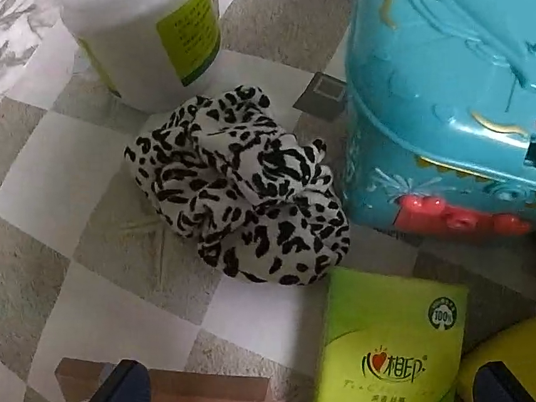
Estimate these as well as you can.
Would the green tissue pack have a smaller row number than the black-and-white spotted scrunchie in an image array where row 0 is the top?
Answer:
no
Is the green tissue pack closer to the left or right edge of the photo?
Answer:
right
A caption banner slides in from one edge of the photo. From which edge, bottom or top, must it come to cover the green tissue pack before the black-and-white spotted scrunchie?
Answer:
bottom
Approaching the black-and-white spotted scrunchie to sweep it over to the green tissue pack: come at it from the right or left, in camera terms?
Answer:
left
